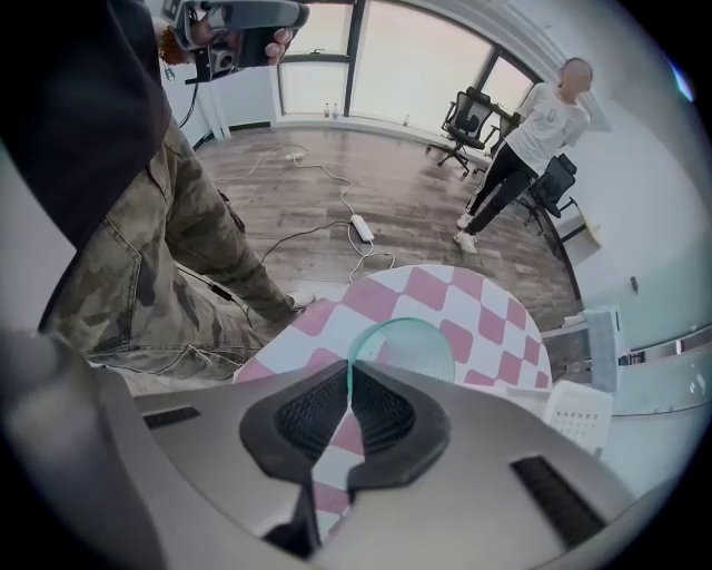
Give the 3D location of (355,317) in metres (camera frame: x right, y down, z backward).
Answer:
(0.005, 0.060, -0.274)

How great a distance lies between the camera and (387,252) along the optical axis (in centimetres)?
121.1

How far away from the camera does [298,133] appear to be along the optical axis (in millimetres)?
1738

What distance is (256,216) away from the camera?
118.6 cm

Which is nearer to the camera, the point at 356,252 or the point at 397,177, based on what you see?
the point at 356,252

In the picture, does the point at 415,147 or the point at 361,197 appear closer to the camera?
the point at 361,197

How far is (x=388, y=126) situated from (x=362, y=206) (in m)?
1.739

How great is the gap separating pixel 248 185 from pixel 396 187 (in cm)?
141.2

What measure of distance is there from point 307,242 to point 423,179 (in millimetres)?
1459

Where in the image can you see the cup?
(403, 347)

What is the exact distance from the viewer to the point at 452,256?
1283 mm

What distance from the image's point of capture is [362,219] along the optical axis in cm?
123.7

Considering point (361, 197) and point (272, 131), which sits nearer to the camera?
point (361, 197)

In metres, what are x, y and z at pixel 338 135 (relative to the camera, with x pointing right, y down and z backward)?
(-0.180, -1.903, -1.784)

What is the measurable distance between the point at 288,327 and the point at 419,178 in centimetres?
200.0

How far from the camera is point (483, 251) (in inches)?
53.91

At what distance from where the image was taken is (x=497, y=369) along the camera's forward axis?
0.895 ft

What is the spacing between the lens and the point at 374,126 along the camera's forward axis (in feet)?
6.040
